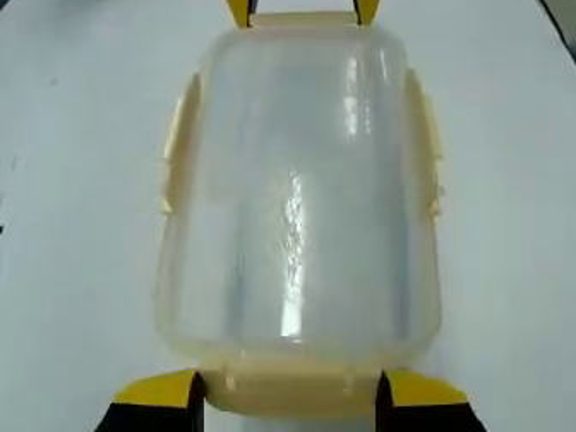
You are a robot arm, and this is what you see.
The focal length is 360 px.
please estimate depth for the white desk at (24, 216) 295 millimeters, roughly.
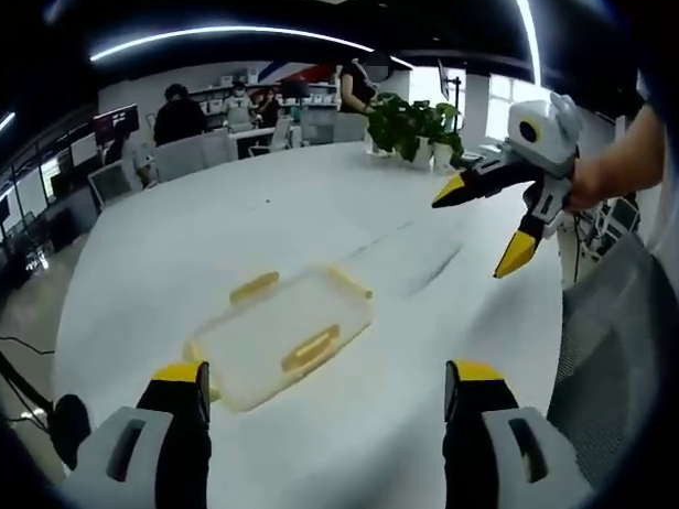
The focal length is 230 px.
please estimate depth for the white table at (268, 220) 414 millimeters, roughly.
